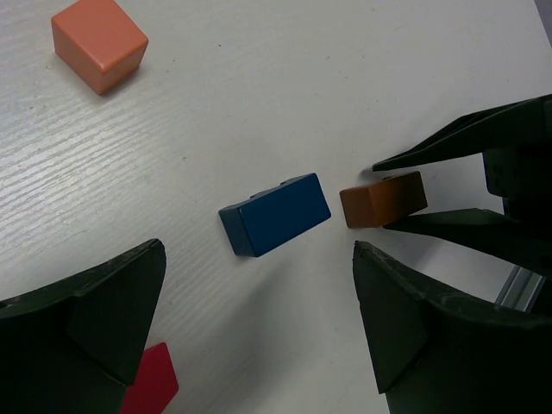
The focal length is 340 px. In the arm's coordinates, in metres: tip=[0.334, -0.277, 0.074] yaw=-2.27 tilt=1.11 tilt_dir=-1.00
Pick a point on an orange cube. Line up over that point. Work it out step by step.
Orange cube: at (98, 40)
Where the gripper would land: (208, 250)
Offset right in the picture ≈ -0.068 m
Offset up in the picture ≈ 0.092 m
Picture right, in the arm's axes = (cos(yaw), sin(yaw)) = (cos(-2.27), sin(-2.27)) = (-0.644, -0.765)
Picture up, in the arm's axes = (-sin(yaw), cos(yaw)) = (0.765, -0.644)
Move = offset right · picture right + offset up · picture up = -0.068 · (-0.644, -0.765) + 0.092 · (0.765, -0.644) = (0.114, -0.007) m
New position = tip + move = (0.334, -0.277) + (0.114, -0.007) = (0.448, -0.284) m
Length of the move = √(0.114² + (-0.007)²) = 0.114 m
Lined up already (within 0.02 m)? 0.114 ≥ 0.02, so no
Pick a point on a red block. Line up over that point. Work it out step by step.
Red block: at (153, 388)
Where the gripper would land: (208, 250)
Offset right in the picture ≈ -0.030 m
Offset up in the picture ≈ -0.070 m
Picture right, in the arm's axes = (cos(yaw), sin(yaw)) = (cos(-2.27), sin(-2.27)) = (-0.644, -0.765)
Picture up, in the arm's axes = (-sin(yaw), cos(yaw)) = (0.765, -0.644)
Move = offset right · picture right + offset up · picture up = -0.030 · (-0.644, -0.765) + (-0.070) · (0.765, -0.644) = (-0.034, 0.068) m
New position = tip + move = (0.334, -0.277) + (-0.034, 0.068) = (0.300, -0.209) m
Length of the move = √((-0.034)² + 0.068²) = 0.076 m
Lined up already (within 0.02 m)? 0.076 ≥ 0.02, so no
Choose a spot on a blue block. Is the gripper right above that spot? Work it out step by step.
Blue block: at (260, 223)
Where the gripper would land: (208, 250)
Offset right in the picture ≈ 0.018 m
Offset up in the picture ≈ 0.014 m
Picture right, in the arm's axes = (cos(yaw), sin(yaw)) = (cos(-2.27), sin(-2.27)) = (-0.644, -0.765)
Picture up, in the arm's axes = (-sin(yaw), cos(yaw)) = (0.765, -0.644)
Move = offset right · picture right + offset up · picture up = 0.018 · (-0.644, -0.765) + 0.014 · (0.765, -0.644) = (-0.001, -0.023) m
New position = tip + move = (0.334, -0.277) + (-0.001, -0.023) = (0.333, -0.300) m
Length of the move = √((-0.001)² + (-0.023)²) = 0.023 m
Lined up (within 0.02 m)? 0.023 ≥ 0.02, so no
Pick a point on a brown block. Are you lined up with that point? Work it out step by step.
Brown block: at (376, 204)
Where the gripper would land: (208, 250)
Offset right in the picture ≈ 0.109 m
Offset up in the picture ≈ 0.032 m
Picture right, in the arm's axes = (cos(yaw), sin(yaw)) = (cos(-2.27), sin(-2.27)) = (-0.644, -0.765)
Picture up, in the arm's axes = (-sin(yaw), cos(yaw)) = (0.765, -0.644)
Move = offset right · picture right + offset up · picture up = 0.109 · (-0.644, -0.765) + 0.032 · (0.765, -0.644) = (-0.046, -0.104) m
New position = tip + move = (0.334, -0.277) + (-0.046, -0.104) = (0.288, -0.381) m
Length of the move = √((-0.046)² + (-0.104)²) = 0.114 m
Lined up (within 0.02 m)? 0.114 ≥ 0.02, so no
